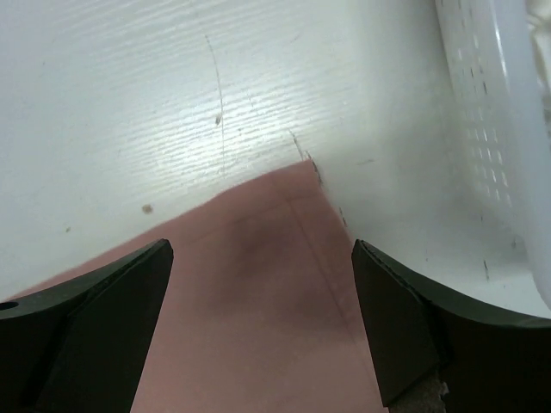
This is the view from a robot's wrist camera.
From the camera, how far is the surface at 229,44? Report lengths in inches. 7.9
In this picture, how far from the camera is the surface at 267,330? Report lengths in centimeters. 23.0
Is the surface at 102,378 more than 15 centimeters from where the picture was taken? no
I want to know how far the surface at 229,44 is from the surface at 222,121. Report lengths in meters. 0.046
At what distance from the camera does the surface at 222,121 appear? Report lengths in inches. 8.2
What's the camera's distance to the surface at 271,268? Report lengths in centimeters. 22.3
